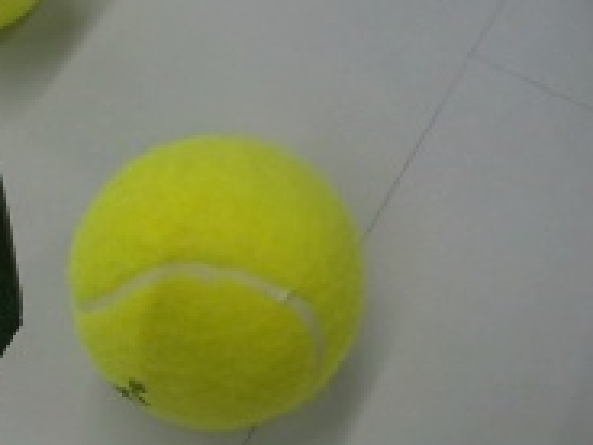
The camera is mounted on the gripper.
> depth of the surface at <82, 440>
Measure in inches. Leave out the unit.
6.9
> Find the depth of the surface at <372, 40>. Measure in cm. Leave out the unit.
23.5
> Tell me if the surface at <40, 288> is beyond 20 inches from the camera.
no
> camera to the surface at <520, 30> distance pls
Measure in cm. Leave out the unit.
23.9
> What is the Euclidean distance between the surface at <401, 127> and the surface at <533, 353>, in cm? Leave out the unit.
7.8
